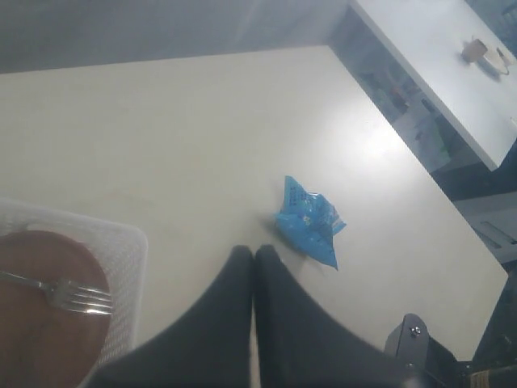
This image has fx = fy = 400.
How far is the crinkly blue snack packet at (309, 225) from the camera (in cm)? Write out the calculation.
Physical size: about 8.7 cm
Opposite edges: (296, 248), (325, 198)
Size in the image = sqrt((325 - 296)^2 + (248 - 198)^2) = 58 px
Depth = focal length * physical size / size in the image = 400 * 8.7 / 58 = 60.0 cm
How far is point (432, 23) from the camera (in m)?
1.610
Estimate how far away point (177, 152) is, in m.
0.569
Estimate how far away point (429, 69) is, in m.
1.304
